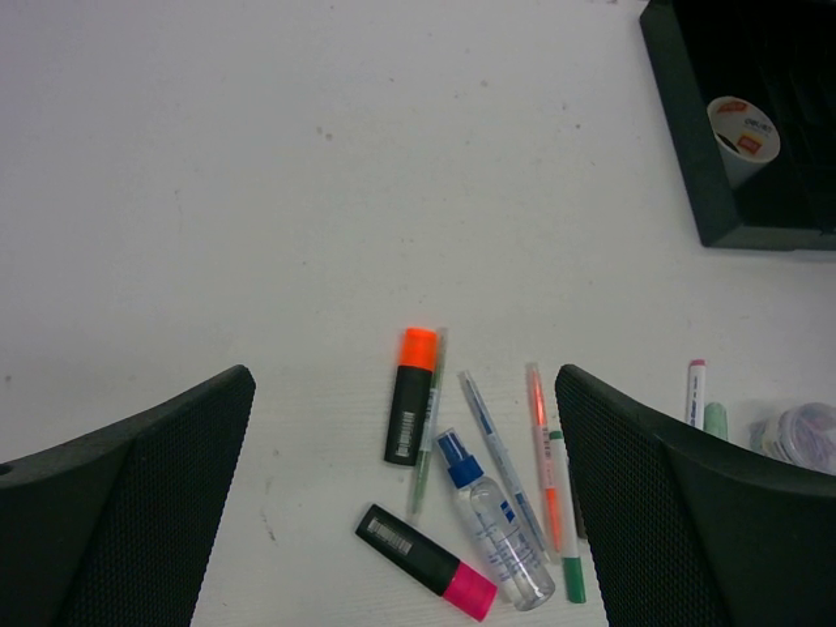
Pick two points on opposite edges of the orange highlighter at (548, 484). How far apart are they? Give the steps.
Real span ≈ 14.2 cm
Edge pixels: (532, 363), (557, 551)
Apparent span = √((557 − 532)² + (551 − 363)²) = 190 px
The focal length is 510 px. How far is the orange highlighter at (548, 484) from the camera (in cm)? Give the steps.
Distance from the camera = focal length × real span ÷ apparent span = 510 × 14.2 ÷ 190 = 38.1 cm
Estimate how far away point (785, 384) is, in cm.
46.1
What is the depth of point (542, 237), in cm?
47.0
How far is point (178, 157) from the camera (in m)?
0.43
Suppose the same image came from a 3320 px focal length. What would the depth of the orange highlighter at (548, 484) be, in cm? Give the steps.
Distance from the camera = focal length × real span ÷ apparent span = 3320 × 14.2 ÷ 190 = 248.1 cm
